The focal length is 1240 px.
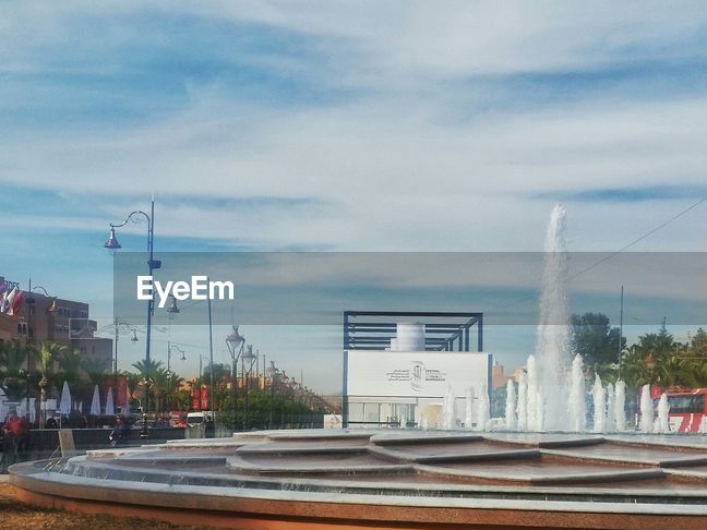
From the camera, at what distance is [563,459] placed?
16.4 meters

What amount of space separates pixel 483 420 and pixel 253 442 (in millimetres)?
17310

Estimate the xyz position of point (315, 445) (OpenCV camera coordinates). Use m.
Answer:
(-0.54, 2.59, 17.67)

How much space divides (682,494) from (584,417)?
2252 cm

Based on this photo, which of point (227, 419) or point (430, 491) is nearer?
point (430, 491)

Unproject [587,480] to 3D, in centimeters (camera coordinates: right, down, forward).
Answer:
(265, 244, 1403)

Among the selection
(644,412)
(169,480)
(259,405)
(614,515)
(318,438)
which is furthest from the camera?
(259,405)

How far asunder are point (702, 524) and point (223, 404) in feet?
177

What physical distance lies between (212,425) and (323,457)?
30293 millimetres

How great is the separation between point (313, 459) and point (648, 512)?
545cm

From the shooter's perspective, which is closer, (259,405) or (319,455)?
(319,455)

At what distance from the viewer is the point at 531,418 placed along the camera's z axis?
3544cm

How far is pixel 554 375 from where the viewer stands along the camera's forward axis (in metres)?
36.4

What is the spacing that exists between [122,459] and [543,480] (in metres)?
6.99

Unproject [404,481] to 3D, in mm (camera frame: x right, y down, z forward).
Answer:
(589, 2520, 14350)

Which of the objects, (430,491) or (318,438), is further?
(318,438)

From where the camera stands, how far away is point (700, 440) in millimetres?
19986

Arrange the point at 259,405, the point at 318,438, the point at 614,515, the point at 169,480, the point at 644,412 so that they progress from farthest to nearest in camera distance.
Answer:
1. the point at 259,405
2. the point at 644,412
3. the point at 318,438
4. the point at 169,480
5. the point at 614,515

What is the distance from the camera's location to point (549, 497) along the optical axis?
13590 millimetres

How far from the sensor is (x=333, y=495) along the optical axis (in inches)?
530

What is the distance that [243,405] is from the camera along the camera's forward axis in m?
56.6

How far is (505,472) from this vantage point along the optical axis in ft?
47.7

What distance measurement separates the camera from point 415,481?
47.1 ft
